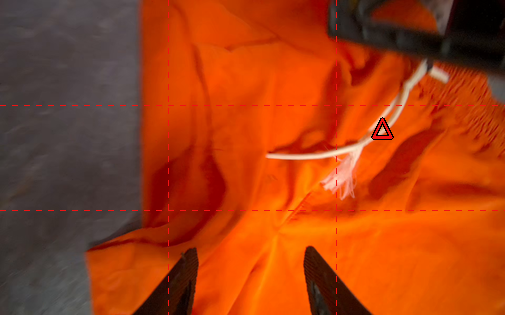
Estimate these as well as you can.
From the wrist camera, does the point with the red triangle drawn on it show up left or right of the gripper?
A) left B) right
B) right
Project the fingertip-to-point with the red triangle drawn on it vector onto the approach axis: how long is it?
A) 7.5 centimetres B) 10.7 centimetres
B) 10.7 centimetres
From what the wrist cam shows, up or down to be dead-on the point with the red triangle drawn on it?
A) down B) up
B) up
